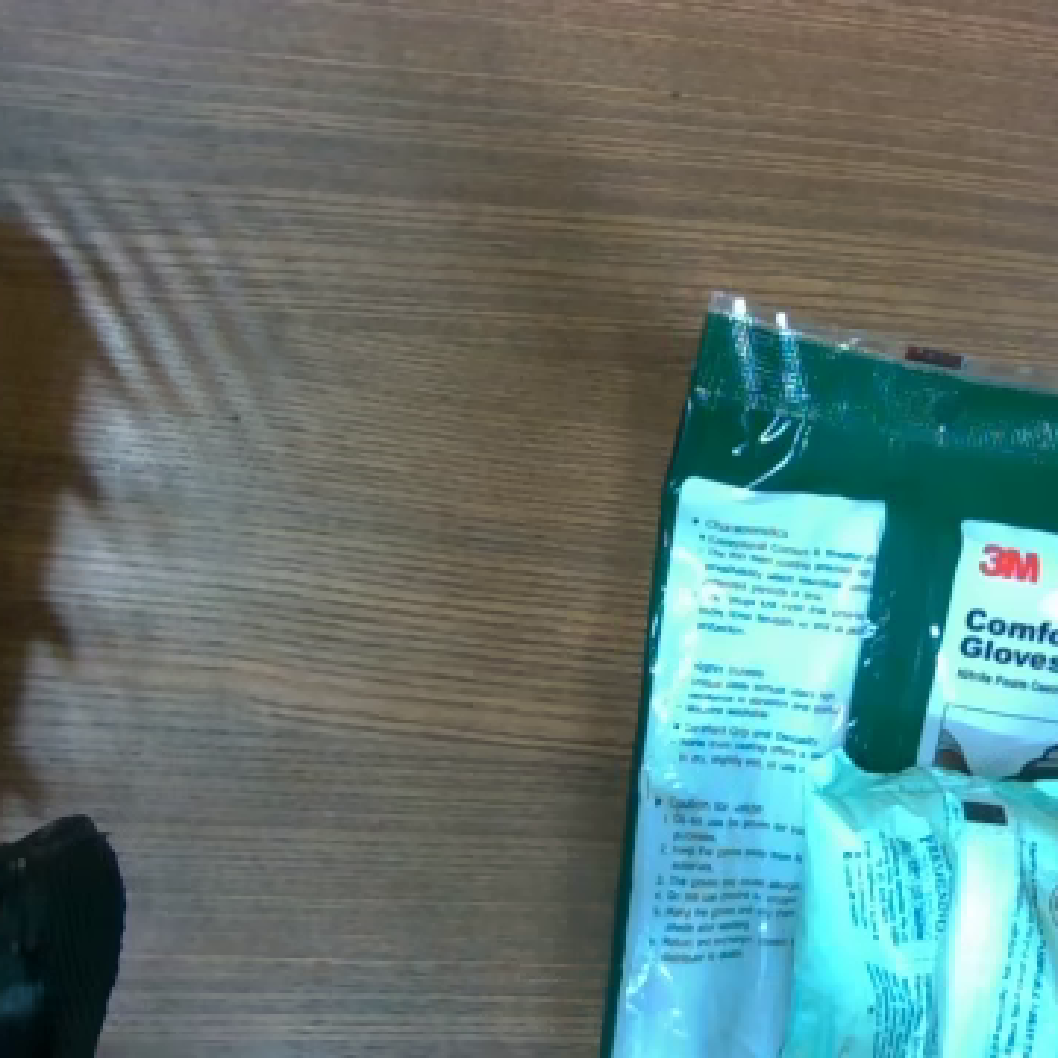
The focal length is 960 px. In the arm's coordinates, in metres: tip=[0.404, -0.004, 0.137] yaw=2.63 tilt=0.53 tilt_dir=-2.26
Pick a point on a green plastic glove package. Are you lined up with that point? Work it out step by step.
Green plastic glove package: pixel (927, 504)
Where the gripper would land: (600, 702)
Error right in the picture ≈ 0.079 m
Error up in the picture ≈ 0.050 m
Picture right, in the arm's axes = (cos(yaw), sin(yaw)) = (cos(2.63), sin(2.63)) = (-0.872, 0.490)
Picture up, in the arm's axes = (-sin(yaw), cos(yaw)) = (-0.490, -0.872)
Move = error right × picture right + error up × picture up = 0.079 × (-0.872, 0.490) + 0.050 × (-0.490, -0.872) = (-0.093, -0.005) m
Target = tip + move = (0.404, -0.004) + (-0.093, -0.005) = (0.311, -0.009) m
Distance to move = √((-0.093)² + (-0.005)²) = 0.093 m
Lined up (within 0.02 m)? 0.093 ≥ 0.02, so no
